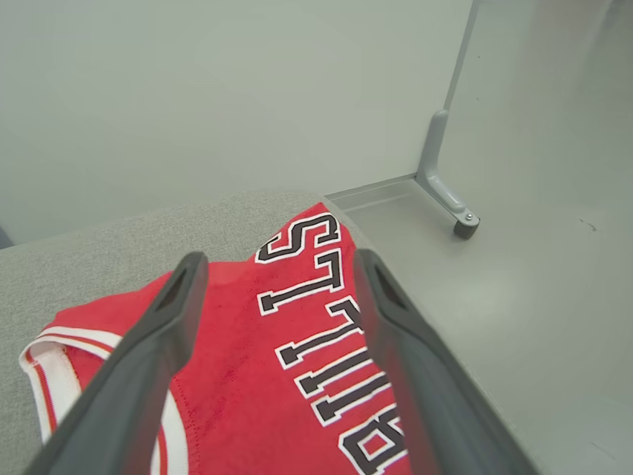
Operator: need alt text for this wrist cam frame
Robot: Two dark gripper fingers over a red jersey with black and white lettering, lying on a grey fabric surface.
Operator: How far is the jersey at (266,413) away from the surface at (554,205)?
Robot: Approximately 125.0 cm
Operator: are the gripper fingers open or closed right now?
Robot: open
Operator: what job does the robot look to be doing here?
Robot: It looks to be handling a piece of clothing on a grey surface, maybe to pick it up or fold it.
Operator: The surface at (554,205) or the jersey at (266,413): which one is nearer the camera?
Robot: The jersey at (266,413)
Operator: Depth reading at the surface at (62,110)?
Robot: Approximately 52.1 cm
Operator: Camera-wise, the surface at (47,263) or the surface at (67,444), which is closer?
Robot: The surface at (67,444)
